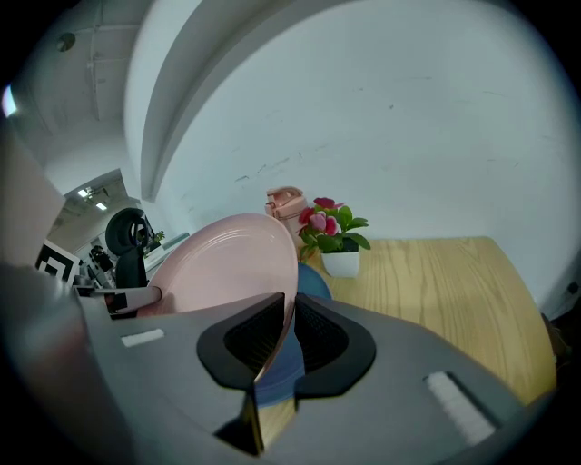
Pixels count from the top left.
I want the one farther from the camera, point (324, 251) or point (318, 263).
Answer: Point (318, 263).
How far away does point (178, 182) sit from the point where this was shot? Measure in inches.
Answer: 29.4 in.
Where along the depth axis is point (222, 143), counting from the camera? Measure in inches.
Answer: 16.3 in.
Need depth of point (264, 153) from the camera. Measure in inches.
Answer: 14.0 in.
